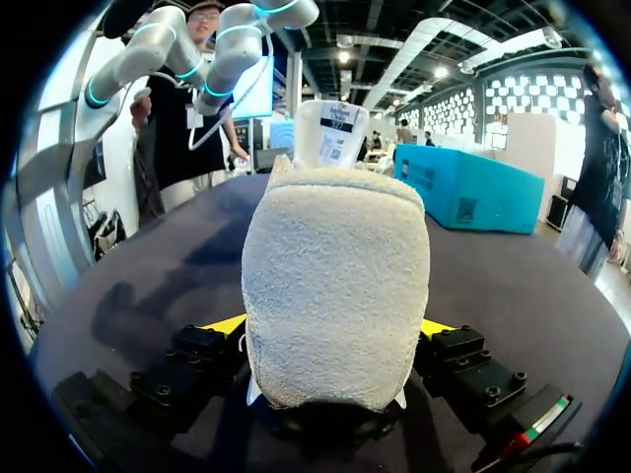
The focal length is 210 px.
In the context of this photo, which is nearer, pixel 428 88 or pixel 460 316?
pixel 460 316

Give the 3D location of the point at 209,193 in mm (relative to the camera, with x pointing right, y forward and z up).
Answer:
(-381, 569, 154)

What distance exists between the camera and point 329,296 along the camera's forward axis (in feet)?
0.18

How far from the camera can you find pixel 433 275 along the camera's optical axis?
214mm

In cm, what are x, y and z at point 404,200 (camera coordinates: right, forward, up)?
(2.4, 6.2, 1.3)

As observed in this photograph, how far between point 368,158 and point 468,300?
287.7 centimetres

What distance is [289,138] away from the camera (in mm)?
2764

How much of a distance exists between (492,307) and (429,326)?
0.14m

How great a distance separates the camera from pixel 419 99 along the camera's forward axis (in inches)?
242.54

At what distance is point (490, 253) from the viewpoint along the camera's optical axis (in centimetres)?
25.3

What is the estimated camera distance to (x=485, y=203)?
30.1 cm

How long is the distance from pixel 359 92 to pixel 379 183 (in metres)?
8.49

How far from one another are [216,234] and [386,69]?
7609 mm

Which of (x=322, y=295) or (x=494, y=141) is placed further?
(x=494, y=141)

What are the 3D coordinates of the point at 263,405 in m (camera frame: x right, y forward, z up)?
(-0.024, 0.056, -0.060)

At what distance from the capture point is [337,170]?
0.06 m

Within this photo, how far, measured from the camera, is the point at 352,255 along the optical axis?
0.187 feet

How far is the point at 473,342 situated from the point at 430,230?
293 millimetres

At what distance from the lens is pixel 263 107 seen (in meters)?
1.50

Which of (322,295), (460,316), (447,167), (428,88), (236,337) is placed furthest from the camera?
(428,88)

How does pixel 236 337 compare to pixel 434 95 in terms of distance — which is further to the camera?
pixel 434 95

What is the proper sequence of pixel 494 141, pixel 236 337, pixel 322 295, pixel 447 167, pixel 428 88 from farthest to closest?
pixel 428 88
pixel 494 141
pixel 447 167
pixel 236 337
pixel 322 295

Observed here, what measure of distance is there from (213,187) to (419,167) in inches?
26.45
